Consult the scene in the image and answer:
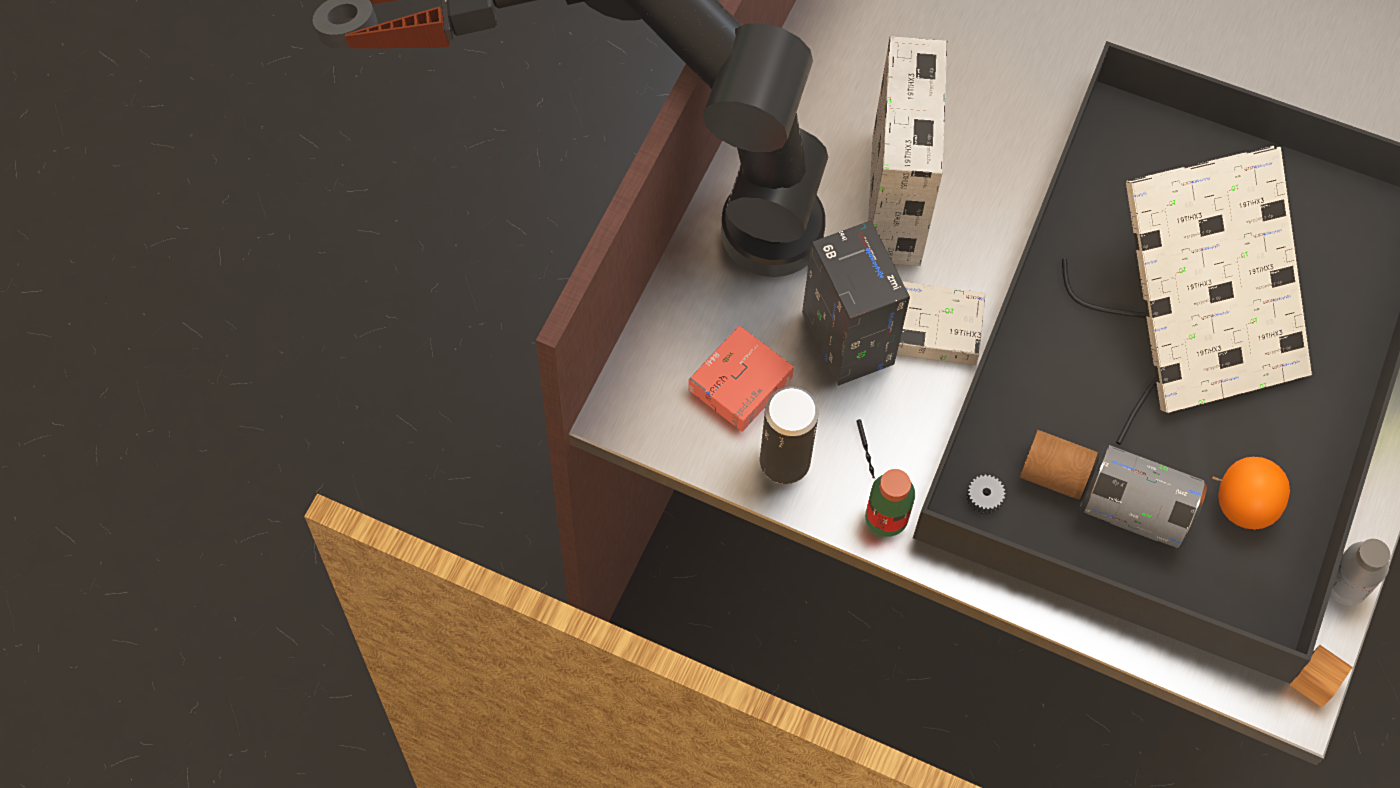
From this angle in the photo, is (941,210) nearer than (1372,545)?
No

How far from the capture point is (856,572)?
301.3cm

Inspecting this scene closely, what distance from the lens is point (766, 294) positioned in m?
2.319

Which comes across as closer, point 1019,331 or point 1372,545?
point 1372,545

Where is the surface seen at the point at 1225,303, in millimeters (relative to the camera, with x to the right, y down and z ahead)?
(544, -94, 2235)

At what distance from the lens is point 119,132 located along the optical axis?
3285 millimetres

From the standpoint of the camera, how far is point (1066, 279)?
7.621ft

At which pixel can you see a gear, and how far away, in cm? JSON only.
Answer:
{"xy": [988, 488], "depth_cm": 221.3}

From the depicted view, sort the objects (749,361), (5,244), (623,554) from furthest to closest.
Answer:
(5,244), (623,554), (749,361)

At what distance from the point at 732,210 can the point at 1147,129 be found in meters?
0.508

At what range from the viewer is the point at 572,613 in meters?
1.567

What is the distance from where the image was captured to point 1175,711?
2.938m

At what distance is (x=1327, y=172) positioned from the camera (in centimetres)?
239.0

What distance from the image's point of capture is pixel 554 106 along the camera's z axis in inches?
130.61

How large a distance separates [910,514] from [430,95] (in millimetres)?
1419

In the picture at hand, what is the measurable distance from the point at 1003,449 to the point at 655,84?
1.275 meters

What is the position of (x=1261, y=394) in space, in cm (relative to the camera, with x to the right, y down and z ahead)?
(59.2, 0.1, 227.7)

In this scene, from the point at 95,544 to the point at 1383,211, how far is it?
5.792ft
